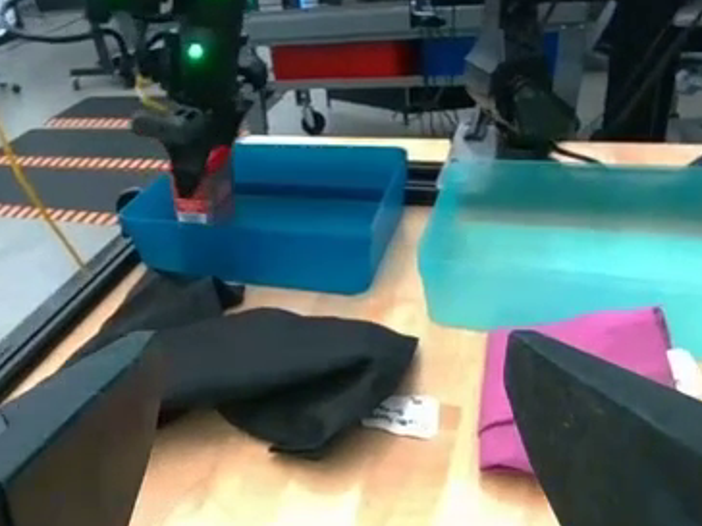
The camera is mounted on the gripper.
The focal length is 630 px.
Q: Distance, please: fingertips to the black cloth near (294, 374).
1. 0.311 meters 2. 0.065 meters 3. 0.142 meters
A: 1
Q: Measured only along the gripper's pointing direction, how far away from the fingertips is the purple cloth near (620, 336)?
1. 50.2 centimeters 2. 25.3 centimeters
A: 2
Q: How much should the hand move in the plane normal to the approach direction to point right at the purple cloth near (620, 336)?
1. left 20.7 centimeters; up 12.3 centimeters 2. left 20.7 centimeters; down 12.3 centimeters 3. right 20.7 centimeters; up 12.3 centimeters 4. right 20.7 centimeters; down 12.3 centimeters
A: 4
